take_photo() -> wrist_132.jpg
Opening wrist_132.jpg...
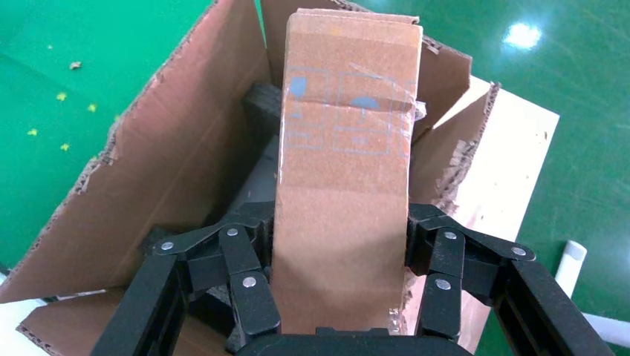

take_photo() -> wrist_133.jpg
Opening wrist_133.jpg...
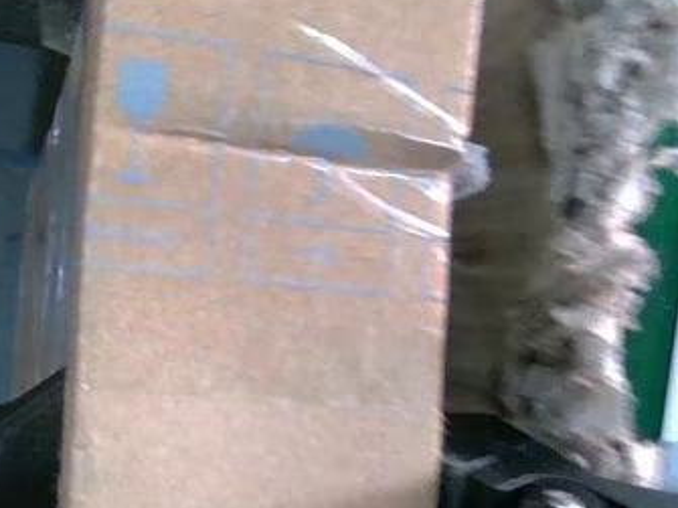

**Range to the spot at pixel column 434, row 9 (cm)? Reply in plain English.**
I'd estimate 12.7 cm.

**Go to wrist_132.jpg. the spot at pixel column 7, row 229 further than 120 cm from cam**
No

